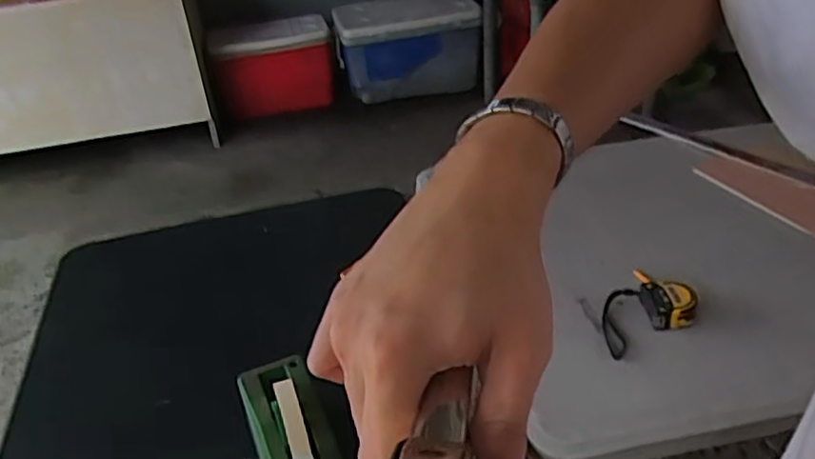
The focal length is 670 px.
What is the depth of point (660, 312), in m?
0.904
